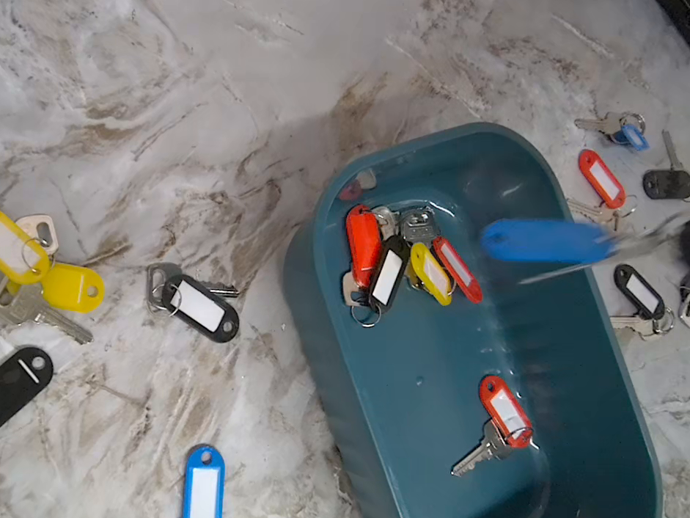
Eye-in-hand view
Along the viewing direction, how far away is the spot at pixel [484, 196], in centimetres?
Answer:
Estimated at 35.3 cm.
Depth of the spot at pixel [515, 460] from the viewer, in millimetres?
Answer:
351 mm from the camera.
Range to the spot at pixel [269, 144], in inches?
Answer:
It's about 12.3 in away.
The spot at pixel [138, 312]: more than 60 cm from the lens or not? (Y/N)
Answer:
N
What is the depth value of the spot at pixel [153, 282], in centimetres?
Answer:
Close to 25.5 cm.
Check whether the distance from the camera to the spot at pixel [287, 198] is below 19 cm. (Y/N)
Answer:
N
